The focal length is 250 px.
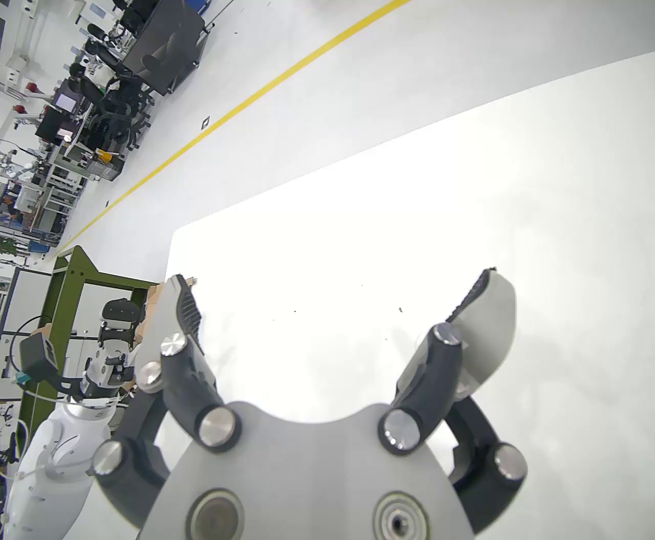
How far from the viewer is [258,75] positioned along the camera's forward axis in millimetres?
1886

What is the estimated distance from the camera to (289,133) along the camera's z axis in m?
1.496

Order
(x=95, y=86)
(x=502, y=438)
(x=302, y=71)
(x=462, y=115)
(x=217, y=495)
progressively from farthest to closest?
(x=95, y=86)
(x=302, y=71)
(x=462, y=115)
(x=502, y=438)
(x=217, y=495)

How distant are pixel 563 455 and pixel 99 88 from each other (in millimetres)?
3928

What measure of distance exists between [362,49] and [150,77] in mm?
2382

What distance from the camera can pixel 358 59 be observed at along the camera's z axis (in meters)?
1.339

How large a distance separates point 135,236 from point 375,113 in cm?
239.0

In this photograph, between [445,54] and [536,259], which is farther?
[445,54]

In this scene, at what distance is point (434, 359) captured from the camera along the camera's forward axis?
6.8cm

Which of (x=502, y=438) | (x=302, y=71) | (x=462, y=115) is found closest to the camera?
(x=502, y=438)

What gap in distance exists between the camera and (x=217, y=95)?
7.085 ft

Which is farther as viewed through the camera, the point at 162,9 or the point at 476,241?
the point at 162,9

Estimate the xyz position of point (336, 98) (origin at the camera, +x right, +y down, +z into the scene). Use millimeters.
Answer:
(98, -919, 1348)

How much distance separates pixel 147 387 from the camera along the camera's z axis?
72 millimetres

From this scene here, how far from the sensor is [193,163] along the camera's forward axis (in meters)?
2.022

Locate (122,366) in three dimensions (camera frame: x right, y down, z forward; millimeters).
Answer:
(-306, 165, 363)

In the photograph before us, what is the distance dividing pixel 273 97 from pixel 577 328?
2032mm

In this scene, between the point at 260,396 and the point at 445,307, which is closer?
the point at 445,307

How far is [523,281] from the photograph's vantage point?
0.243 meters

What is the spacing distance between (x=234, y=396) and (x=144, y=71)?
3.322 m

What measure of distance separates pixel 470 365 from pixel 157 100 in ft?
14.252

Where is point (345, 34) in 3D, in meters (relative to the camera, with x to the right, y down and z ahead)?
(0.165, -1.457, 1.474)

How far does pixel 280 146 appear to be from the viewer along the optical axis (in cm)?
150.6
